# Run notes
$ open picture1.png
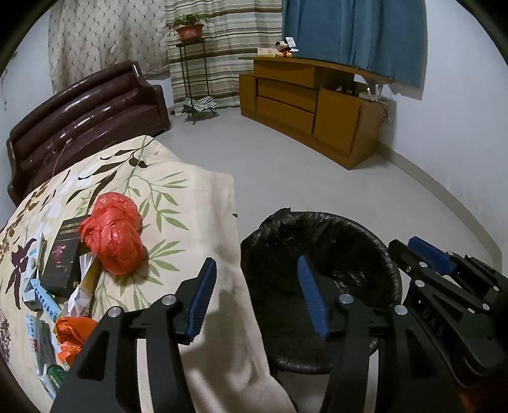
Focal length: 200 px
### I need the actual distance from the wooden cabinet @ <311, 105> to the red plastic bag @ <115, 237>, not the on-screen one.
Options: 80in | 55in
55in

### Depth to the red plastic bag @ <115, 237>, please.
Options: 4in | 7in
4in

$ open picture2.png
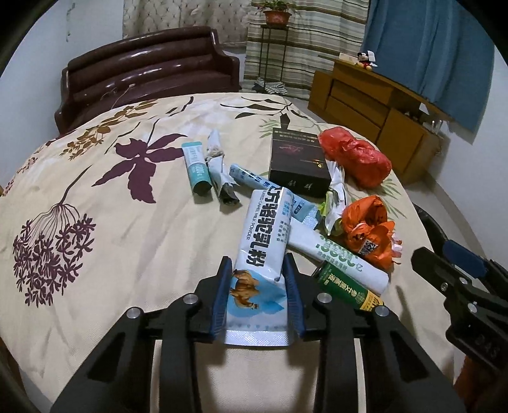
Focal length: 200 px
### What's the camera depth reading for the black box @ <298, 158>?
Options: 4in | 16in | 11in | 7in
7in

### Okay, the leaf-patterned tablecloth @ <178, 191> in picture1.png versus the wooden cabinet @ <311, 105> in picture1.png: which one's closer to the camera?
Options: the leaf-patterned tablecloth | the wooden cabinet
the leaf-patterned tablecloth

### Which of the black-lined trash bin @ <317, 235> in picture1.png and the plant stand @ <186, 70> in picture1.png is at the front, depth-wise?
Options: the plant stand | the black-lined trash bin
the black-lined trash bin

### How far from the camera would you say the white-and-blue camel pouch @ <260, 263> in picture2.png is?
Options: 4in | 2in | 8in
4in

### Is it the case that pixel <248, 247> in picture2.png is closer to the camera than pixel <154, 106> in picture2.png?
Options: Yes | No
Yes

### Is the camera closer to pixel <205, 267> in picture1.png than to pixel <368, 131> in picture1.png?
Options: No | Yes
Yes

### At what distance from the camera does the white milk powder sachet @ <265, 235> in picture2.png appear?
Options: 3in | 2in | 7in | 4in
4in

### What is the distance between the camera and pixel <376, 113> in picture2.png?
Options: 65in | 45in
45in

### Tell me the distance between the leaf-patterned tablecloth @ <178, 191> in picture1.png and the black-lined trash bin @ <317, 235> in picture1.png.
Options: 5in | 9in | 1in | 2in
9in

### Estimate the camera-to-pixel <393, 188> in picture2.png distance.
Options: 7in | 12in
7in

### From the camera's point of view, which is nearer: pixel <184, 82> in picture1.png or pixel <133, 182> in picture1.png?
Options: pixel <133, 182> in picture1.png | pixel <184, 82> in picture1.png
pixel <133, 182> in picture1.png

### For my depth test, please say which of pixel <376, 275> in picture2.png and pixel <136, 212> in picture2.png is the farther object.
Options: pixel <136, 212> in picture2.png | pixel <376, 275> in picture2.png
pixel <136, 212> in picture2.png

